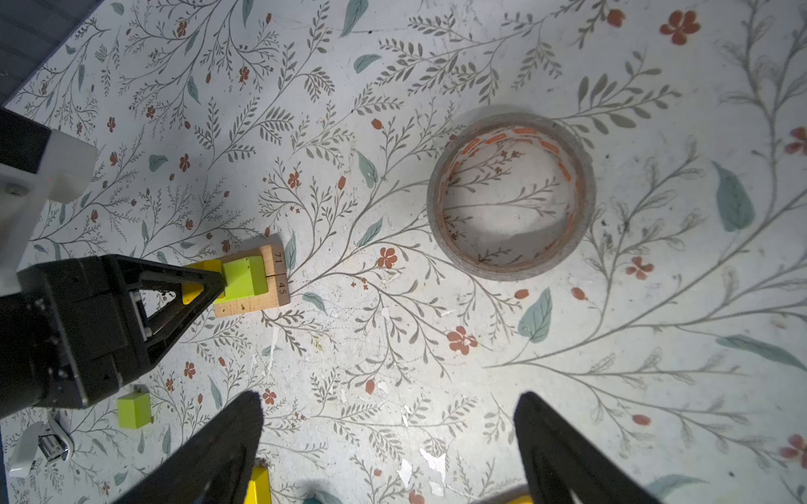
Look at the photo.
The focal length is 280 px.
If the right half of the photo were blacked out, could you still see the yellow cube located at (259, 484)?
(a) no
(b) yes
b
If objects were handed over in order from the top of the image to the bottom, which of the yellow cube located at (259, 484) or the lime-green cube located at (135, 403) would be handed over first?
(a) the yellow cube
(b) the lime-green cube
b
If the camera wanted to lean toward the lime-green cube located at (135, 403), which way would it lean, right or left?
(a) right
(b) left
b
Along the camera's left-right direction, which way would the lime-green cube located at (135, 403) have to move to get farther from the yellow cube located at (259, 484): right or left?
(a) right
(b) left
b
